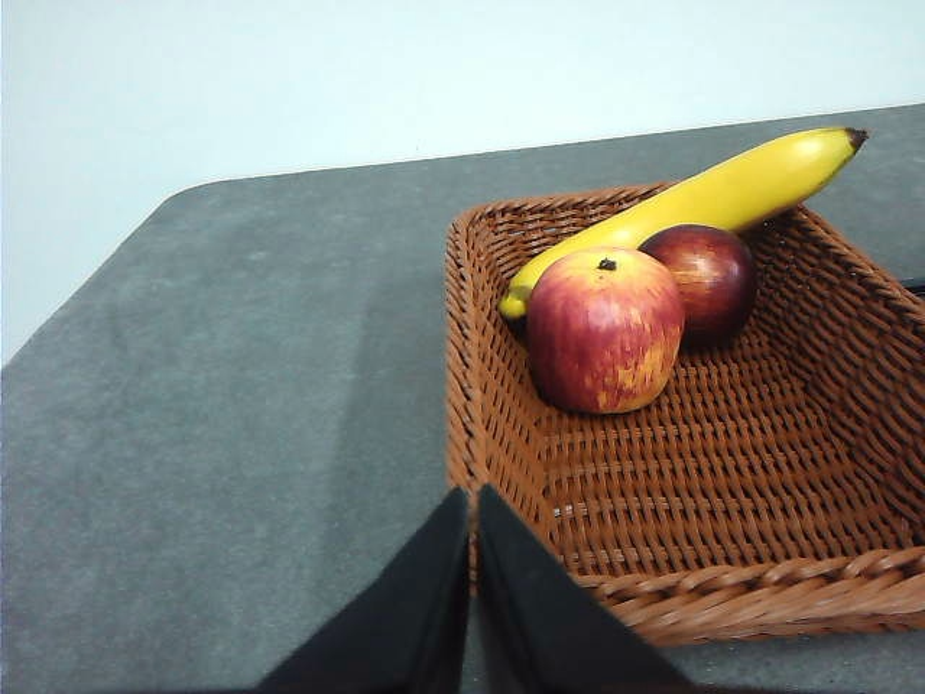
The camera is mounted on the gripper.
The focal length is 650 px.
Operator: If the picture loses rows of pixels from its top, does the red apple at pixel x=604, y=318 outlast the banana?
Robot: yes
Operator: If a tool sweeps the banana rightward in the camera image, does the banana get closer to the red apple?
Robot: no
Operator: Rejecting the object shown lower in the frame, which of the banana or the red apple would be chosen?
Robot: the banana
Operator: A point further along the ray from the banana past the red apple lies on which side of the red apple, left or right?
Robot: left
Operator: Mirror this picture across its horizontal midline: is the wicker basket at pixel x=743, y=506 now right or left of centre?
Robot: right
